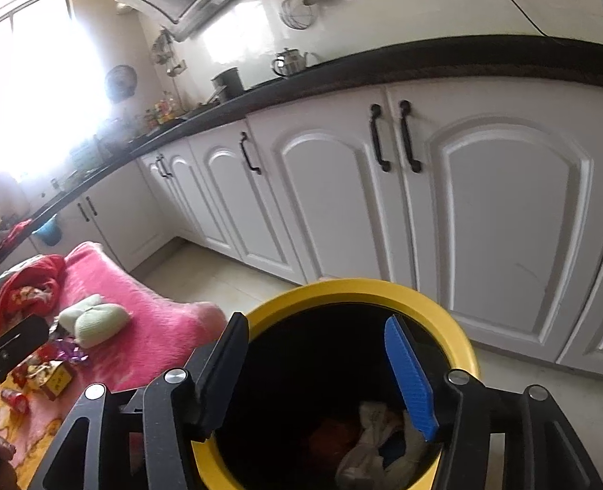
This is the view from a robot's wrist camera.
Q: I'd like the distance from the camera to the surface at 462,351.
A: 8.2 inches
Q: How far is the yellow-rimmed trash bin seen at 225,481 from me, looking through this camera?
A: 6.8 inches
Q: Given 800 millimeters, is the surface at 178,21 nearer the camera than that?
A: no
